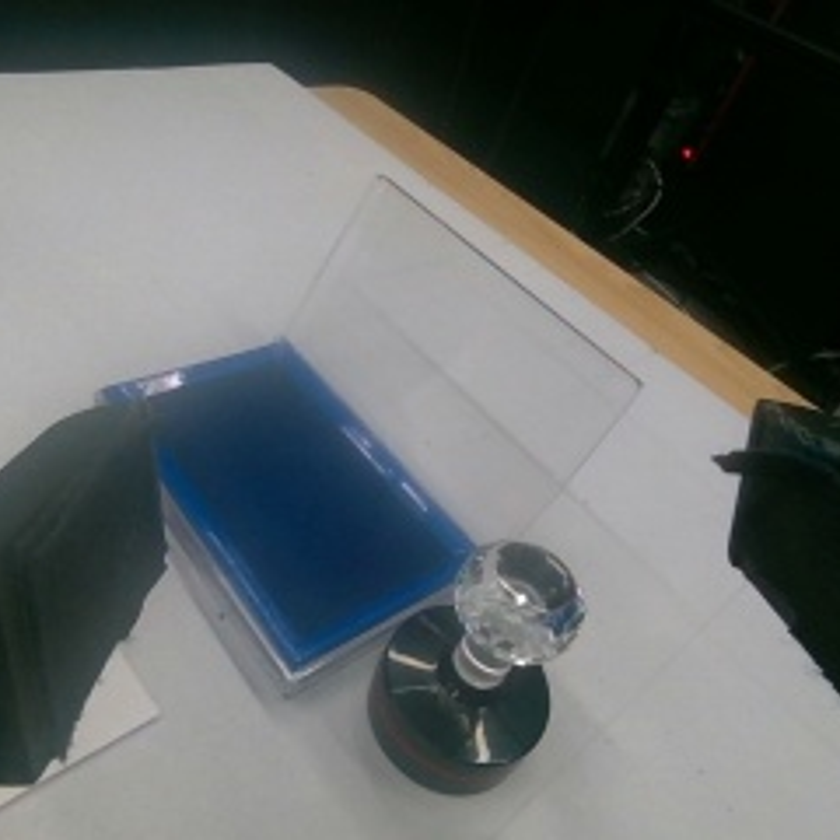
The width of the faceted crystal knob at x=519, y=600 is 0.031 m.
